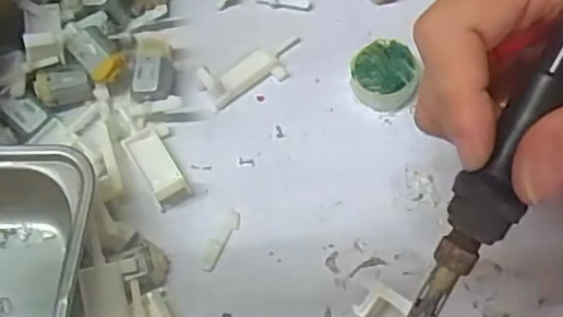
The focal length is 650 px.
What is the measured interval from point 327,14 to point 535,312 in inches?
7.36

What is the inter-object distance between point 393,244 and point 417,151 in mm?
49

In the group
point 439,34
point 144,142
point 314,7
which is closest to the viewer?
point 439,34

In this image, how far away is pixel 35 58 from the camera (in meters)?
0.325

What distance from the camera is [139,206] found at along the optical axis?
31.6 cm

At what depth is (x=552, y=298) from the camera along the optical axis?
27.9cm

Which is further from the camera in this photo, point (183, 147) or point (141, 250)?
point (183, 147)

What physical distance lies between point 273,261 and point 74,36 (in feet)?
0.495

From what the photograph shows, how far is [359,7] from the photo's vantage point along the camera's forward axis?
36.0cm

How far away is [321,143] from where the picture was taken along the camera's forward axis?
1.064ft

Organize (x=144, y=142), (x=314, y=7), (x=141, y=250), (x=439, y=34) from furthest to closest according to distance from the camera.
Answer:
(x=314, y=7) → (x=144, y=142) → (x=141, y=250) → (x=439, y=34)

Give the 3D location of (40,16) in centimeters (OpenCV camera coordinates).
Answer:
(-12.8, -7.5, 34.6)

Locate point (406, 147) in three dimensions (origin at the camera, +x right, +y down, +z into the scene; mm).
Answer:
(61, -6, 319)

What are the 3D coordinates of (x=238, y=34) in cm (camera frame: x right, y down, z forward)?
(-2.4, -6.8, 35.8)

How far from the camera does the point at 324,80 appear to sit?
34.1 cm

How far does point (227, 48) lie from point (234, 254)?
0.381 feet

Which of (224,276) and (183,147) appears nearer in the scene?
(224,276)

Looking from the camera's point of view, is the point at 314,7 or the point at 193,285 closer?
the point at 193,285

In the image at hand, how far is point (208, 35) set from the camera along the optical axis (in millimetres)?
360

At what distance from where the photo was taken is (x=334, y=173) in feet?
1.038

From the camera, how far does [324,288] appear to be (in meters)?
0.291

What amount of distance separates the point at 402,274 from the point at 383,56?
108 mm

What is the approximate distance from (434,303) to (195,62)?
0.657ft
